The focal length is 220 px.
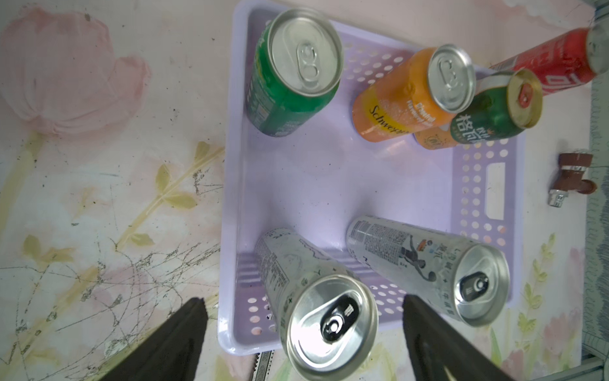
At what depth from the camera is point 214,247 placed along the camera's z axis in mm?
237

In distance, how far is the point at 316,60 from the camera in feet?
0.48

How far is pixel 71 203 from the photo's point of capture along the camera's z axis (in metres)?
0.20

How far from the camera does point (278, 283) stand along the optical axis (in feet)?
0.46

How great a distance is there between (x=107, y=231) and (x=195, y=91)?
0.503 ft

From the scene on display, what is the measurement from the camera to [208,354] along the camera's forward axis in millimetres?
237

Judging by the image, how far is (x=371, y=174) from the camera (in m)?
0.29

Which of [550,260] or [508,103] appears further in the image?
[550,260]

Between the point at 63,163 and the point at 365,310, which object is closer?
the point at 365,310

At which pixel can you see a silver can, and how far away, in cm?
(333, 327), 11.9 cm

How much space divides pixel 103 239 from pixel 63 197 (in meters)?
0.05

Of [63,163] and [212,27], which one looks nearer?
[63,163]

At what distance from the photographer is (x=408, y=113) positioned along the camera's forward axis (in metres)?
0.20

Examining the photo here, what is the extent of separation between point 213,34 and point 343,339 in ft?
0.94

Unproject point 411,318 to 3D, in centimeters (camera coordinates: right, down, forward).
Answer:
(4.4, 4.9, 9.1)

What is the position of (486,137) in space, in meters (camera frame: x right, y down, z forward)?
(0.196, -0.054, 0.235)

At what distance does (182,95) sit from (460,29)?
0.42 meters

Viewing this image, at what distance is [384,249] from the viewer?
21.1 centimetres
